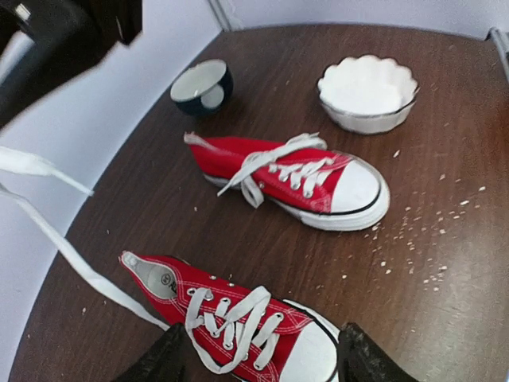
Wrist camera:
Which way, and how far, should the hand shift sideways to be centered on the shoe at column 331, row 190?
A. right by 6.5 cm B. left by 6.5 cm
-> A. right by 6.5 cm
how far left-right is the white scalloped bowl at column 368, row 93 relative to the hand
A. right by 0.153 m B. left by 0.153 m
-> A. right by 0.153 m
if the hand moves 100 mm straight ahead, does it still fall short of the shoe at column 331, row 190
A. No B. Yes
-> B. Yes
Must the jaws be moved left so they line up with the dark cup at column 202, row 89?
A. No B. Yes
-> B. Yes
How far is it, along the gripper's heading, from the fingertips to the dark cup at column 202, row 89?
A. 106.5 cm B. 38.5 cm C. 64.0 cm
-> B. 38.5 cm
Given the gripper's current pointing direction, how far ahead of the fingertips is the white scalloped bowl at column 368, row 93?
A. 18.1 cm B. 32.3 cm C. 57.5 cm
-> B. 32.3 cm
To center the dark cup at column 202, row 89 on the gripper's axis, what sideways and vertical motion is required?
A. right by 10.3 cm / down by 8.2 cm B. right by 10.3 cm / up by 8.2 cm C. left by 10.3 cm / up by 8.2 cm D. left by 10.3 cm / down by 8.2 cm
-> C. left by 10.3 cm / up by 8.2 cm
